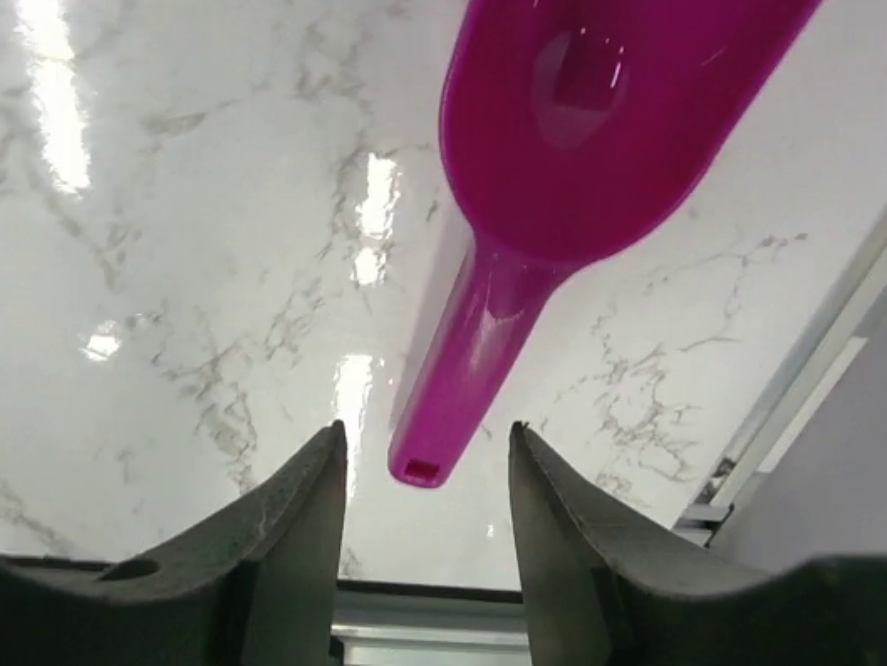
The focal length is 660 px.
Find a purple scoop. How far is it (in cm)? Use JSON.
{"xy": [604, 76], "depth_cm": 13.1}
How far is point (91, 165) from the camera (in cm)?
17.6
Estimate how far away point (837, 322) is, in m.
0.239
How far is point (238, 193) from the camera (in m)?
0.184
